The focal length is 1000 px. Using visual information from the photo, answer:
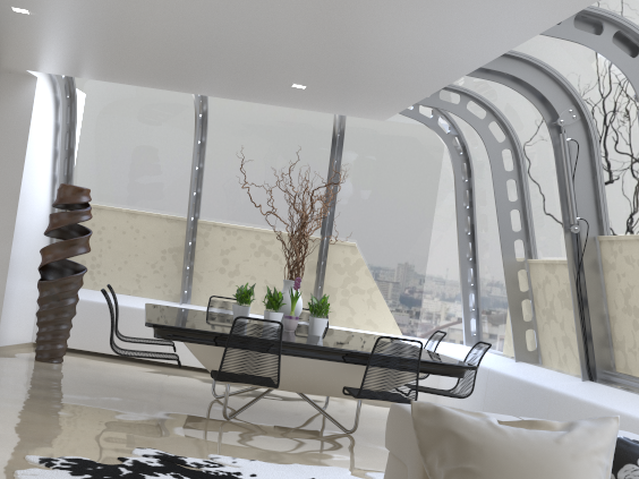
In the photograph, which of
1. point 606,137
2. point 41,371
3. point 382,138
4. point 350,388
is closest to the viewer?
point 350,388

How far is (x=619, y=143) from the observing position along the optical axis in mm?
7726

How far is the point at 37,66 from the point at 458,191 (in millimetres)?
4579

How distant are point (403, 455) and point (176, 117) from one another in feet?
28.8

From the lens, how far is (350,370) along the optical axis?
25.3 ft

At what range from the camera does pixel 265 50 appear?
7728 mm

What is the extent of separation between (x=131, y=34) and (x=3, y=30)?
1.32m

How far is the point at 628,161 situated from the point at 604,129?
1.38 feet

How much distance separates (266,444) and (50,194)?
214 inches

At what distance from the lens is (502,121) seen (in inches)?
382

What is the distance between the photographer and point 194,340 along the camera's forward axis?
719 centimetres

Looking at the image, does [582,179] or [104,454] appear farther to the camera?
[582,179]

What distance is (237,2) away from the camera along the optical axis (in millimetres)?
6491

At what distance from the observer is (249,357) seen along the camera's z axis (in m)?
6.89

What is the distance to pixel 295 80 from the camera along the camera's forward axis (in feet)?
28.7

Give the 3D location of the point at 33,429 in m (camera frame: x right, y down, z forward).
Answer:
(-1.85, 1.23, 6.55)

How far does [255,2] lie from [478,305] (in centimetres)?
602

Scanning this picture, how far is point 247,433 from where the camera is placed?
762 centimetres

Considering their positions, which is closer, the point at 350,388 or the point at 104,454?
the point at 104,454

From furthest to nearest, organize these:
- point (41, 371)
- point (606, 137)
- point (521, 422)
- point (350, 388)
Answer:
point (41, 371)
point (606, 137)
point (350, 388)
point (521, 422)

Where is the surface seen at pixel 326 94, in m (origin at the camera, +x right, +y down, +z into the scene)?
(0.07, -1.31, 9.13)

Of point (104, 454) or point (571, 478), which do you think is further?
point (104, 454)

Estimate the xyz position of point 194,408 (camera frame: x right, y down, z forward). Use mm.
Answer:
(-1061, 1435, 8543)
